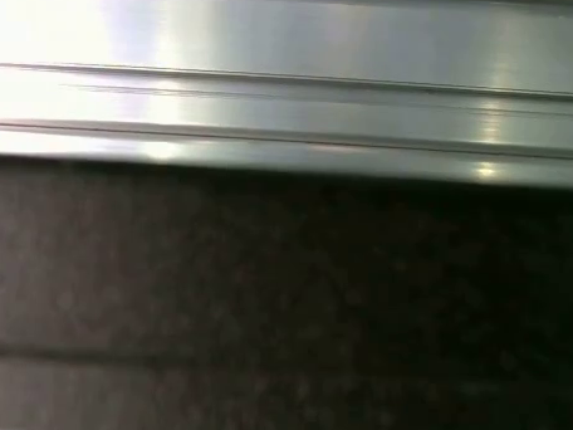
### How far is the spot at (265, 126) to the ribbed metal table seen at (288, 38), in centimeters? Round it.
~4 centimeters

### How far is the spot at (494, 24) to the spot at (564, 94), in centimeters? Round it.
~4 centimeters

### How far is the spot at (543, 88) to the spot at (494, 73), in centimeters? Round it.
~2 centimeters

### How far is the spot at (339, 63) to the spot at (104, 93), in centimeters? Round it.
~10 centimeters

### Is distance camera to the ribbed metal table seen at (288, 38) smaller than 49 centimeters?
yep

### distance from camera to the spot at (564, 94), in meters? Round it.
~0.21 meters

